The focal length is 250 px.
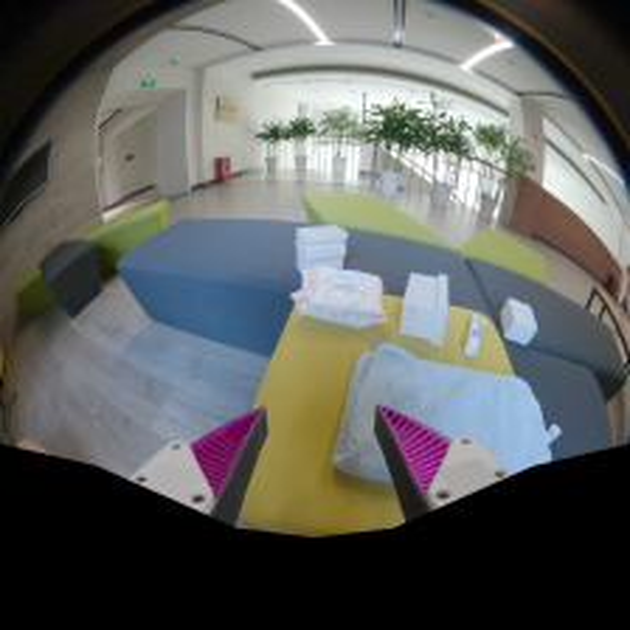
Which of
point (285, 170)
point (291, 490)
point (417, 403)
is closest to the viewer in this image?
point (291, 490)

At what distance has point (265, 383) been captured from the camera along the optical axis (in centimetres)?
31.8

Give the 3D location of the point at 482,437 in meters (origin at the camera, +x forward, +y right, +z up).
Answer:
(0.219, 0.205, -0.151)

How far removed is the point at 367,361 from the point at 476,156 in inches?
178.23

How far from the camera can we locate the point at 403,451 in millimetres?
95

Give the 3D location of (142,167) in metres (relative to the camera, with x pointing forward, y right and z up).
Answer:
(4.396, -4.703, 3.984)

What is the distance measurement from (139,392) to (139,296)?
1.311 ft

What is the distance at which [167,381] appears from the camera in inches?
29.90

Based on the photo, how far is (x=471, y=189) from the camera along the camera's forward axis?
3552mm

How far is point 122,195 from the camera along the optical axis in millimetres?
4237

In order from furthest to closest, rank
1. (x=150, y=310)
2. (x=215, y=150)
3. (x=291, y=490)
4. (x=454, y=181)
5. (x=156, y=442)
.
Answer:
(x=215, y=150)
(x=454, y=181)
(x=150, y=310)
(x=156, y=442)
(x=291, y=490)

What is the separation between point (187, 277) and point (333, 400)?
0.578 meters

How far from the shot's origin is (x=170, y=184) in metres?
3.860

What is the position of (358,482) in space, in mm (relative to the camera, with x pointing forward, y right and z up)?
(213, 46, -178)

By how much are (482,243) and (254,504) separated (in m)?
1.292

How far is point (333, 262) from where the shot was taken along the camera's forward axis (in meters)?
0.589

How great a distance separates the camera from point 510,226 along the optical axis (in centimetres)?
314.5

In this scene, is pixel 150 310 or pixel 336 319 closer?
pixel 336 319

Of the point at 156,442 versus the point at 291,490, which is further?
the point at 156,442

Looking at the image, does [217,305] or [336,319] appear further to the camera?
[217,305]

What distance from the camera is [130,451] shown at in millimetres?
518

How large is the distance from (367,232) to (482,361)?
65.6cm

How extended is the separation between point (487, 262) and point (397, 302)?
627 mm
